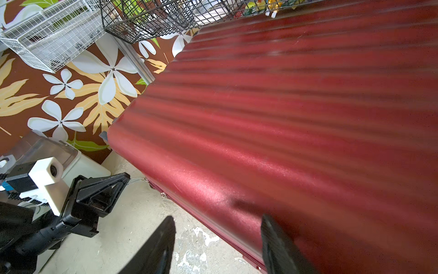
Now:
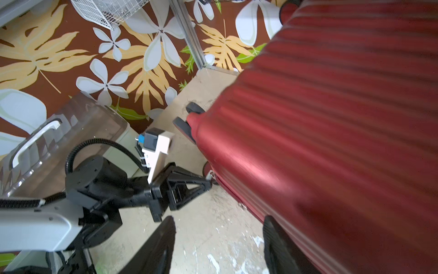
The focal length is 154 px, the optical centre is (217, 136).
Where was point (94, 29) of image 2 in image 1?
[44, 75]
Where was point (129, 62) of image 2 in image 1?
[83, 99]
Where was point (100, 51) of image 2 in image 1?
[51, 93]
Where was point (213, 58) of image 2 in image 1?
hidden
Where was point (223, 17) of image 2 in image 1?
[162, 51]
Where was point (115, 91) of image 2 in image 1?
[71, 126]
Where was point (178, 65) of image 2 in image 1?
[135, 95]
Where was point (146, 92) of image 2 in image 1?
[104, 123]
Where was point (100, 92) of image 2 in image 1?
[54, 129]
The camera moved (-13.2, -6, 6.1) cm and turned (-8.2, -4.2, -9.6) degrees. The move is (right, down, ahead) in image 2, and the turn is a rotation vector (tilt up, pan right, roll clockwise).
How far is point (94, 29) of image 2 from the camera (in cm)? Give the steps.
Same point in image 1: (44, 75)
Lens distortion: small, but non-square pixels can throw off triangulation
Depth: about 44.4 cm
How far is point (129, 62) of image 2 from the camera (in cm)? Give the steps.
Same point in image 1: (83, 99)
Lens distortion: small, but non-square pixels can throw off triangulation
Depth: about 54.1 cm
